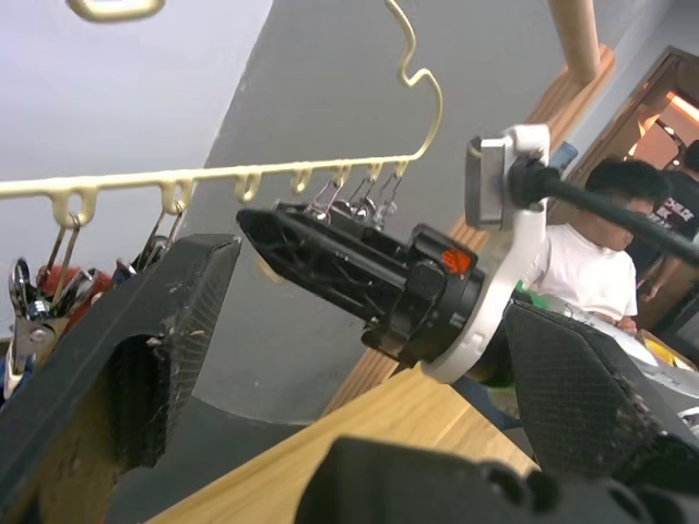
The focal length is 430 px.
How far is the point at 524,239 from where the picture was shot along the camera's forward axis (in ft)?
0.558

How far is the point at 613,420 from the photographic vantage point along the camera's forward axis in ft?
0.221

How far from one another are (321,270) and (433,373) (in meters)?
0.066

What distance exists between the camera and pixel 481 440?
50.0 cm

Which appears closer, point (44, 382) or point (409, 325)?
point (44, 382)

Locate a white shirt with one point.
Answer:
(589, 263)

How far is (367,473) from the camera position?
0.039 metres

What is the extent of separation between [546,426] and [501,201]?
0.104 meters

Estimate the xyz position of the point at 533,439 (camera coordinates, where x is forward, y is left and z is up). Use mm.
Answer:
(88, -38, -36)

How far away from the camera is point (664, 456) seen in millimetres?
60

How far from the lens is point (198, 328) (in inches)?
2.83

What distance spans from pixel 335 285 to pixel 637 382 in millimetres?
114

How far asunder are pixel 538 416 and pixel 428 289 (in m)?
0.087

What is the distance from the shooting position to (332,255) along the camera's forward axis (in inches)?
6.62

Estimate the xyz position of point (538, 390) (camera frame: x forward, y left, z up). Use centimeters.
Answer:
(8.8, -4.0, -2.6)

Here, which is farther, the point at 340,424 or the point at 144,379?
the point at 340,424

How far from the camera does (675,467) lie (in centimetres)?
6.1

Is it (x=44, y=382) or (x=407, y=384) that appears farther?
(x=407, y=384)
